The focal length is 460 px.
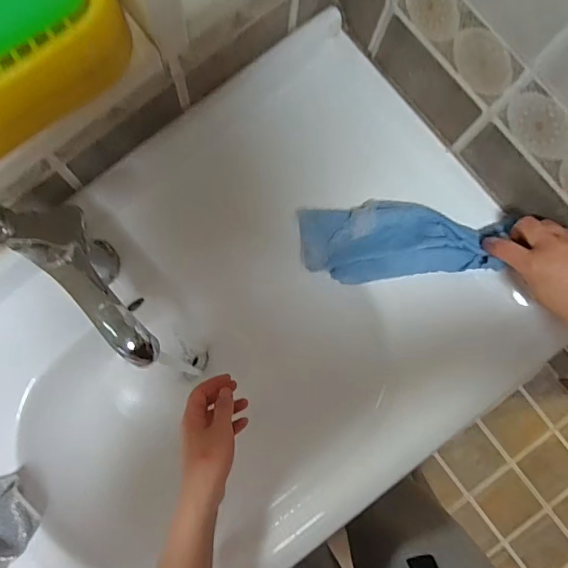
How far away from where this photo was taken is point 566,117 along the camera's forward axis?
428 millimetres

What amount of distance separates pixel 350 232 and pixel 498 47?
212mm

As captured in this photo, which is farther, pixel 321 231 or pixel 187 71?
pixel 321 231

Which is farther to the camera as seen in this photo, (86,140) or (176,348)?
(176,348)

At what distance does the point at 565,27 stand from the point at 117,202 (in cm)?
45.0

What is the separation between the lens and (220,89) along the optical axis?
538 mm

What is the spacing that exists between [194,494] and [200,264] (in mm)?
309

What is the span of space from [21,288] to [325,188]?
383 mm

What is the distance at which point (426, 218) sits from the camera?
0.55 m

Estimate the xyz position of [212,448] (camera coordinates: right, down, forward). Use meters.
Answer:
(-0.073, 0.163, 0.432)

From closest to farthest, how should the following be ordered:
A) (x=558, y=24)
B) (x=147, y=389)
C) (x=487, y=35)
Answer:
1. (x=558, y=24)
2. (x=487, y=35)
3. (x=147, y=389)

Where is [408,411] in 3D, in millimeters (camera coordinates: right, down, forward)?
(135, 145, 522)

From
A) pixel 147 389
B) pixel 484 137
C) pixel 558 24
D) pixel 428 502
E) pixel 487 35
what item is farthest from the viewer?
pixel 428 502

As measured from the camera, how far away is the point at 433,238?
0.55 metres

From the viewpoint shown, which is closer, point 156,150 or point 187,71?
point 187,71

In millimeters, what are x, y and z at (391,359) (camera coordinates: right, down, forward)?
(121, 90, 542)

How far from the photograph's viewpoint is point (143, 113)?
0.48 metres

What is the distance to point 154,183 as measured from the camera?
21.97 inches

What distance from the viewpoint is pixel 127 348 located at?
1.325ft

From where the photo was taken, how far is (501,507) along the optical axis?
1314 millimetres

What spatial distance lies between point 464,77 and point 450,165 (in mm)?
101

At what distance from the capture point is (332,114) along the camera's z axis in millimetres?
562

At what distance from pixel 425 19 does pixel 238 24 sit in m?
0.18
